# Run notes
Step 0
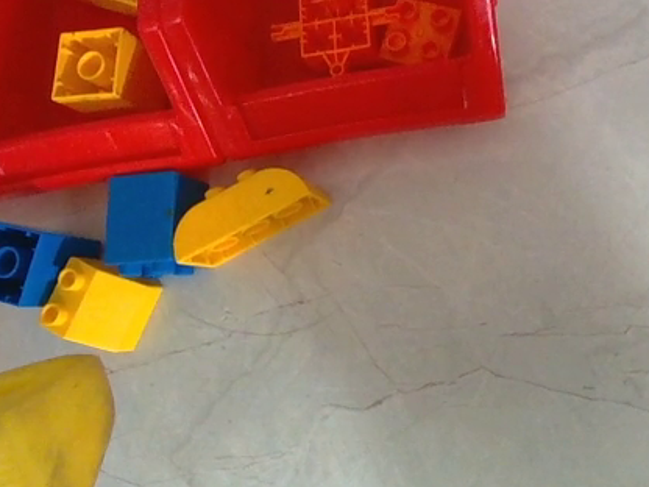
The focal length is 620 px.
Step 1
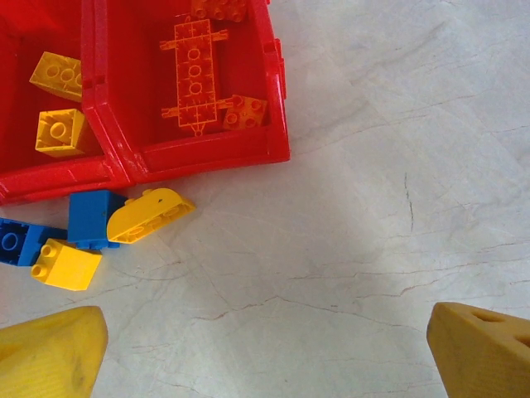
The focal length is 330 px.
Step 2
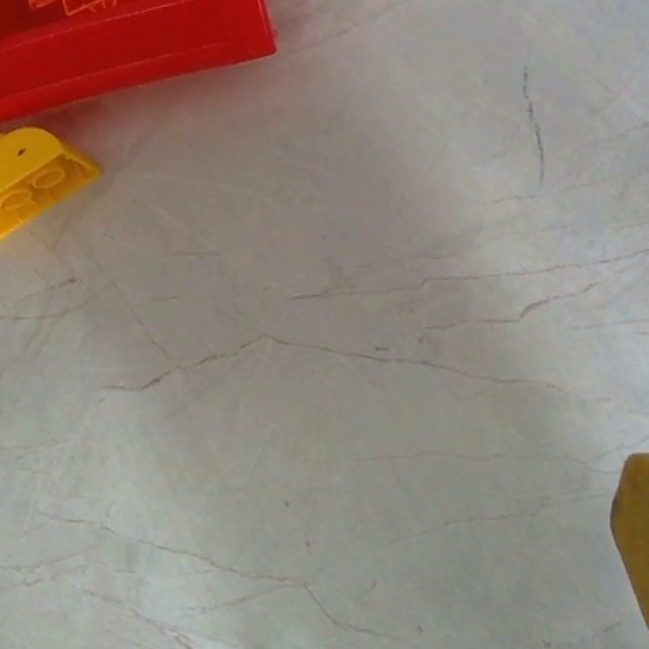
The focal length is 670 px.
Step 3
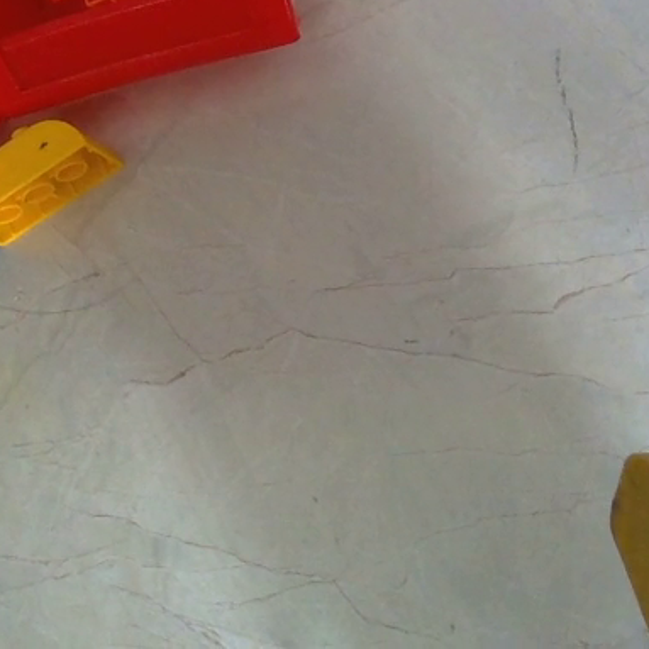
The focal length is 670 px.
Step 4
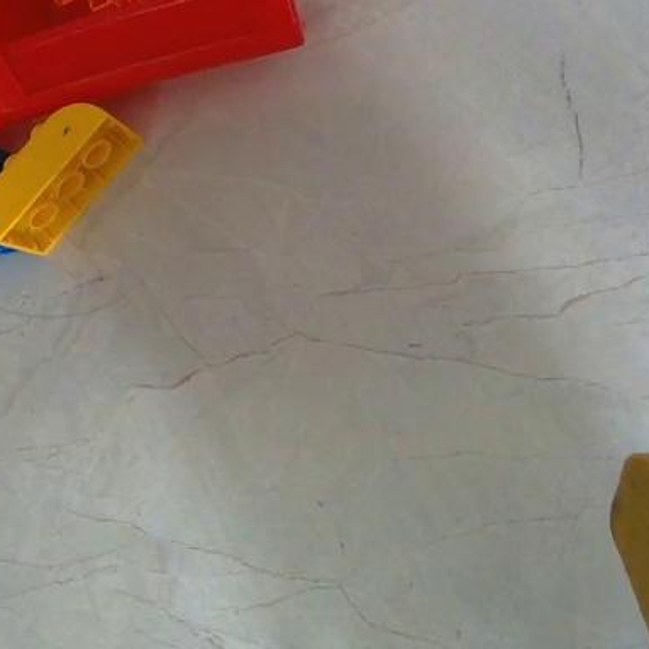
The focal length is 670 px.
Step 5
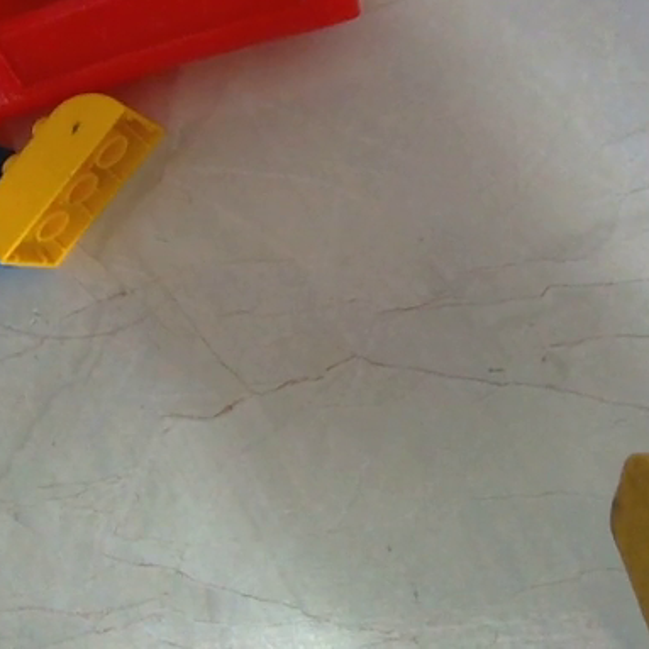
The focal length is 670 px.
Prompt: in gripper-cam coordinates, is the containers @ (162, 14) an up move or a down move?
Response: up

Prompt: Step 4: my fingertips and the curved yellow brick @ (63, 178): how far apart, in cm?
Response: 18.7 centimetres

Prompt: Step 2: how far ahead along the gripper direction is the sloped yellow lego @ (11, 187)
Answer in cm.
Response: 16.5 centimetres

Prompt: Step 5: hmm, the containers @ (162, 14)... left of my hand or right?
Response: left

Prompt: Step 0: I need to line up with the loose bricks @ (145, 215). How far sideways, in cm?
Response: 11.2 centimetres to the left

